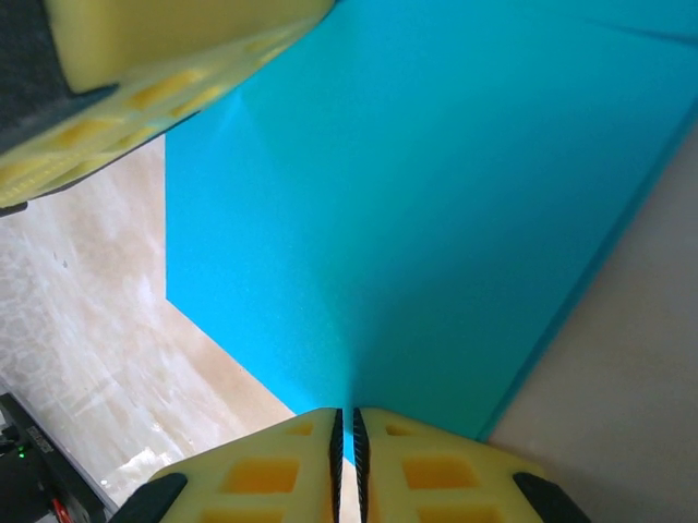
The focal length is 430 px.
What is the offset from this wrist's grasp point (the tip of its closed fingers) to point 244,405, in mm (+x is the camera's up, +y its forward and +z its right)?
(-5, 31, -31)

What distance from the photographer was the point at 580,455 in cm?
6.4

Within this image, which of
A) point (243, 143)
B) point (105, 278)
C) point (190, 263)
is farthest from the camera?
point (105, 278)

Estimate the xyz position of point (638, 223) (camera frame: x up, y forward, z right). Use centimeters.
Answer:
(0.5, 5.0, 3.4)

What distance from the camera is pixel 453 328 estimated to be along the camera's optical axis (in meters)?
0.071

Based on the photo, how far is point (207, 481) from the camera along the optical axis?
6.1cm

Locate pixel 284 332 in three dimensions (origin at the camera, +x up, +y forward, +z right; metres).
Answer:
(-0.015, 0.100, -0.015)

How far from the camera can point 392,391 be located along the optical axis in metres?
0.084

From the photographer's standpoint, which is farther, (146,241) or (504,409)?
(146,241)

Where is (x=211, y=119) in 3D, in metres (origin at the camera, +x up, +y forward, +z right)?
(0.031, 0.091, -0.029)

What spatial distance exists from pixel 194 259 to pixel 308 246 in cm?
4.3

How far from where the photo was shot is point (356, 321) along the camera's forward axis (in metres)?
0.084

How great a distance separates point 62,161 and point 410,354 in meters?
0.063

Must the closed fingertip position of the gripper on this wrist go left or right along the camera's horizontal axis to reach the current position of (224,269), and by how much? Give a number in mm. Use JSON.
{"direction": "left", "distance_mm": 32}

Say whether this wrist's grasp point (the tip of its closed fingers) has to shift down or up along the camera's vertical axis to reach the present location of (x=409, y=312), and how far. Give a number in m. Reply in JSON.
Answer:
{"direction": "up", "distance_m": 0.027}

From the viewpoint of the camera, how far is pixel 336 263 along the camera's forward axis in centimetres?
8.3

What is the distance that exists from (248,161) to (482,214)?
0.165 ft

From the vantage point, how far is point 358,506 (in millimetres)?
104

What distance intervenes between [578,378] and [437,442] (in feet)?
0.083

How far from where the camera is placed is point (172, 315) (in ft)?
0.441

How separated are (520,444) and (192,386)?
0.356 ft

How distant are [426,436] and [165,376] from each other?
113 mm

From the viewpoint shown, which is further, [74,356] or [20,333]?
[20,333]

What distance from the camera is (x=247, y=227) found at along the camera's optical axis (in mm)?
96

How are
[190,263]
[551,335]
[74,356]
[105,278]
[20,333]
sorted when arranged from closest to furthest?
[551,335] < [190,263] < [105,278] < [74,356] < [20,333]

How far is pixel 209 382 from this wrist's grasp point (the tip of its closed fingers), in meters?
0.060

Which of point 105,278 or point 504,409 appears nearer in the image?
point 504,409
